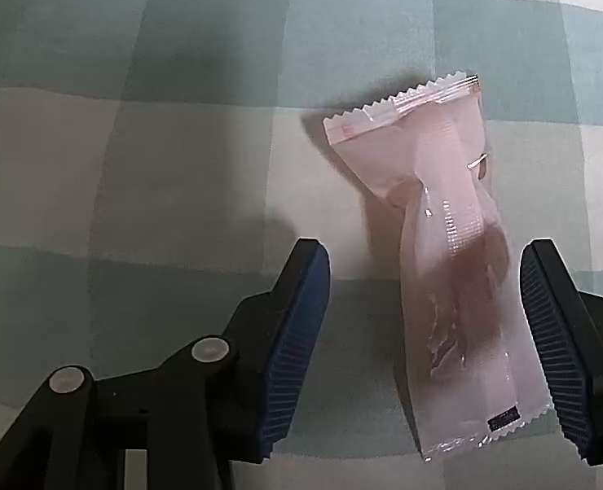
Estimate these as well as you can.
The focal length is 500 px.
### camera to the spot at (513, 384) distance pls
5.5 inches

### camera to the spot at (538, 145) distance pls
6.1 inches

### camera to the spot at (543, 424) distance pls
5.6 inches

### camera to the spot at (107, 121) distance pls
6.3 inches

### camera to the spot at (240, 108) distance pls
6.3 inches

